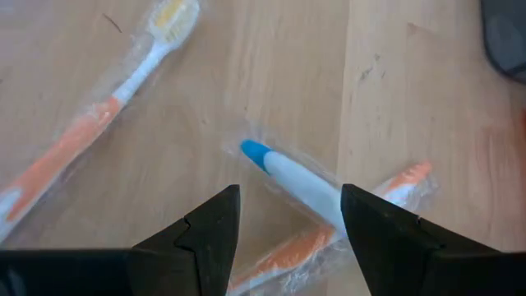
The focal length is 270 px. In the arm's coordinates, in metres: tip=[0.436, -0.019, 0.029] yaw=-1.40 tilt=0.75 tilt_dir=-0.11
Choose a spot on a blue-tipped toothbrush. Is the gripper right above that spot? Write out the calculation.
Blue-tipped toothbrush: at (297, 181)
Spot straight below the gripper: (271, 204)
Gap right in the image ≈ 0.008 m
Gap up in the image ≈ 0.009 m
Image right, in the arm's axes = (cos(yaw), sin(yaw)) = (cos(-1.40), sin(-1.40)) = (0.170, -0.985)
Image up, in the arm's axes = (-sin(yaw), cos(yaw)) = (0.985, 0.170)
Move = gap right × image right + gap up × image up = 0.008 × (0.170, -0.985) + 0.009 × (0.985, 0.170) = (0.010, -0.006) m
Goal = tip + move = (0.436, -0.019) + (0.010, -0.006) = (0.446, -0.025) m
Length of the move = √(0.010² + (-0.006)²) = 0.012 m
Lined up (within 0.02 m)? 0.012 < 0.02, so yes
